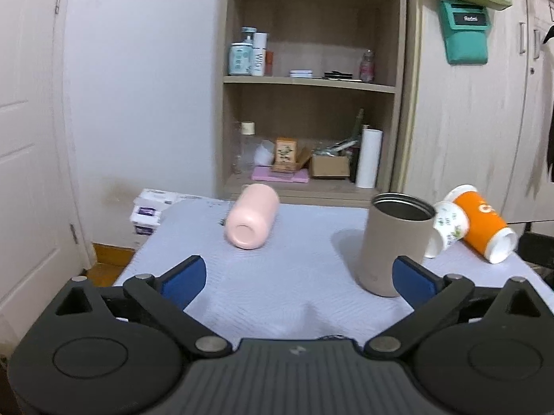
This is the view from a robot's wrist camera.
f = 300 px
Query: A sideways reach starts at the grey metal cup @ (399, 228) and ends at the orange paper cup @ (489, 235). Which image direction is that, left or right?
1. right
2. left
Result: 1
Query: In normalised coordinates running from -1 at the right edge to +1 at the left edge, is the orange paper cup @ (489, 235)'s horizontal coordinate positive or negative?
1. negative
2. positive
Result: 1
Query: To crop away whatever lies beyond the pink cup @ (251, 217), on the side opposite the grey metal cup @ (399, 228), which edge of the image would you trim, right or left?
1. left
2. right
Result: 1
